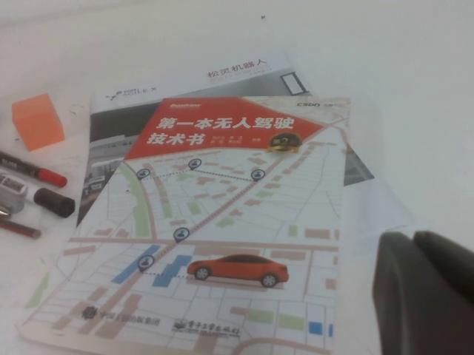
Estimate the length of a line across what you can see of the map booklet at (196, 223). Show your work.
True size ≈ 17.6 cm
Opposite edges: (84, 217), (339, 232)
Apparent size = √((339 - 84)² + (232 - 217)²) = 255 px
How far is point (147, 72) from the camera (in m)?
0.52
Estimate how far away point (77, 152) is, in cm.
42.0
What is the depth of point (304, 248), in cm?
26.7
